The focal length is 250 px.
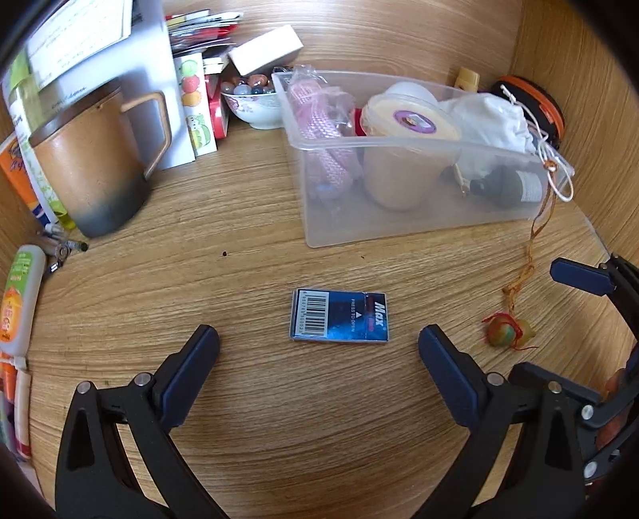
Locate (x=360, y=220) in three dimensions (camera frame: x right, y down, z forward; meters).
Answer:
(0.024, -0.021, 0.138)

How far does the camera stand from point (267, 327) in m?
0.119

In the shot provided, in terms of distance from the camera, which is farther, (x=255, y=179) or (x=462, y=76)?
(x=462, y=76)

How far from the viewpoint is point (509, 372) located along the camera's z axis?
102 mm

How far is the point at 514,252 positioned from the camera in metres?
0.158

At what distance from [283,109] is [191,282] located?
0.111 m

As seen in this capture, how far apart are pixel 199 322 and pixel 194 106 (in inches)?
7.52

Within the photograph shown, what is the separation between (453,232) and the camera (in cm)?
16.6

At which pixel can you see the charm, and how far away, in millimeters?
(505, 333), 101 millimeters

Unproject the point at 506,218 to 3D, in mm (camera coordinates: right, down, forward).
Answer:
(171, -36, 174)

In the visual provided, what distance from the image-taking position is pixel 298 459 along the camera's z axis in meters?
0.081

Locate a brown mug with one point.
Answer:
(92, 160)

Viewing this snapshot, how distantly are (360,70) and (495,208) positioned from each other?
27.3 centimetres

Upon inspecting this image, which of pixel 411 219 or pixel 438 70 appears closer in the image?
pixel 411 219

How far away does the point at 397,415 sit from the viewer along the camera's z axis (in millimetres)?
94

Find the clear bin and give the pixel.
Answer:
(360, 228)

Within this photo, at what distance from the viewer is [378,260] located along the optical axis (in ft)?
0.484

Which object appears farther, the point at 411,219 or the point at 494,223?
the point at 494,223

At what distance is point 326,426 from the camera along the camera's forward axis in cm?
9.1

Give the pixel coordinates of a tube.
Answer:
(20, 296)
